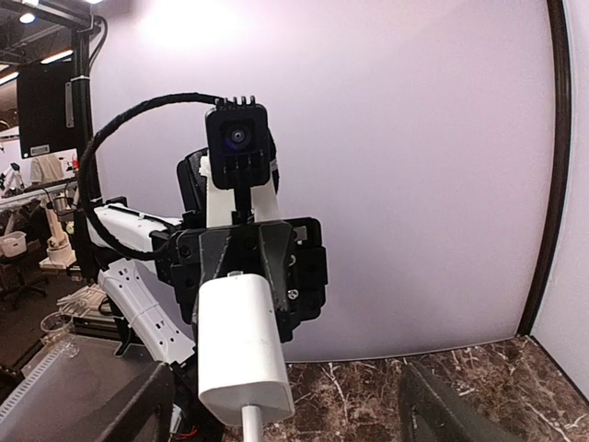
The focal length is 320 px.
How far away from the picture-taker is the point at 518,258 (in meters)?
0.594

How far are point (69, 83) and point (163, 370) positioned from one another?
809 mm

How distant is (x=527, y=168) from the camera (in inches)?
21.09

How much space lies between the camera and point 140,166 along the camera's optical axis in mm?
574

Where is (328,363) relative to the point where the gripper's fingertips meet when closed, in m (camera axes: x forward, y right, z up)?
(0.523, 0.089, -0.246)

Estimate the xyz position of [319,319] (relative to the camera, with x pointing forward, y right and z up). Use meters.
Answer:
(0.639, 0.072, -0.206)

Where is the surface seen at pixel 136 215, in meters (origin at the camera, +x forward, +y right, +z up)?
(0.393, -0.200, 0.008)

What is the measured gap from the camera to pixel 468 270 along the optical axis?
60.3 centimetres

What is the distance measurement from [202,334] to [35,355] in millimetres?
829

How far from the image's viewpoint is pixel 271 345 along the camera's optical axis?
9.2 centimetres

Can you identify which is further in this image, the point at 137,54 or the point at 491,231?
the point at 491,231

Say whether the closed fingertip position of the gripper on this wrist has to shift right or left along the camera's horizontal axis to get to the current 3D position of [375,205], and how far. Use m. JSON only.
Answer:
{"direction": "right", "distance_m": 0.166}

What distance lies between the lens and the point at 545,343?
1.807ft

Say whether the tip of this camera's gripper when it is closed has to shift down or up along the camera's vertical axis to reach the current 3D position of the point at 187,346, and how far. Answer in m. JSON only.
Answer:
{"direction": "down", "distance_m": 0.139}

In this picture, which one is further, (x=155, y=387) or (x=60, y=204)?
(x=60, y=204)

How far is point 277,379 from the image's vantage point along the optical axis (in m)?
0.082

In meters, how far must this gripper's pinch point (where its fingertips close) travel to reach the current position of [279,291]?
0.051

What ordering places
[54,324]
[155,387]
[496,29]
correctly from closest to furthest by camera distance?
[155,387], [496,29], [54,324]

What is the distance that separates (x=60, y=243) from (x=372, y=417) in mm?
1217

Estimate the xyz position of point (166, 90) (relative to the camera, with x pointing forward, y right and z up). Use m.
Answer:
(0.526, -0.223, 0.244)

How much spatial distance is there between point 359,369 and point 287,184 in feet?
1.309

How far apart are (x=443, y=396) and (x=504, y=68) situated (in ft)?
2.207

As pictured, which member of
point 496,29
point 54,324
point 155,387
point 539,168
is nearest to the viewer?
point 155,387

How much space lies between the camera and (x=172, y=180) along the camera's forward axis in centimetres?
58.0

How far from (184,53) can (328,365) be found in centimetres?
67.5

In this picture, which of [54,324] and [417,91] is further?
[54,324]

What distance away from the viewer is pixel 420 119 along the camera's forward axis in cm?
52.1
